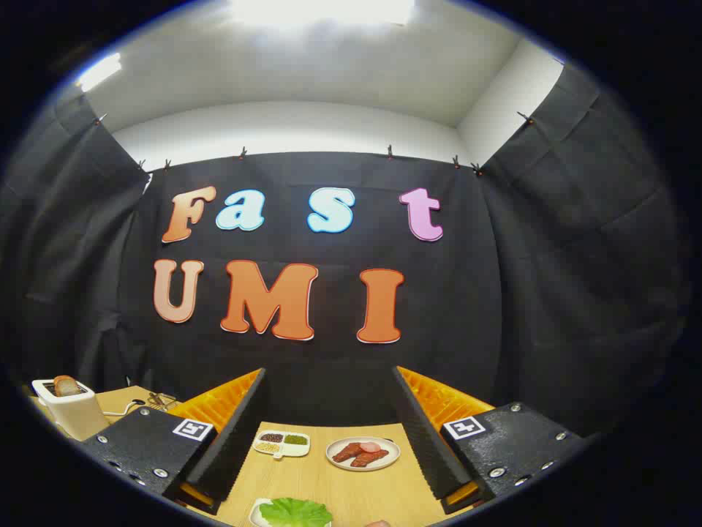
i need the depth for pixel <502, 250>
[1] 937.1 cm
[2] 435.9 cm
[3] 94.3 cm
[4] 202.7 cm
[3] 94.3 cm
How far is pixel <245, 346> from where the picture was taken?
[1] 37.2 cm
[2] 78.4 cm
[2] 78.4 cm
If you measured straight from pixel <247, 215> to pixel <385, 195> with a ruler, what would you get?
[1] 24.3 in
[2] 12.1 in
[1] 24.3 in
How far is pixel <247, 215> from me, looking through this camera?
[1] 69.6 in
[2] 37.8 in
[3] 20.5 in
[2] 37.8 in
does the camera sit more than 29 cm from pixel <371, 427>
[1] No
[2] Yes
[2] Yes
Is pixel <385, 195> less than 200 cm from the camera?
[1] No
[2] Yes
[2] Yes
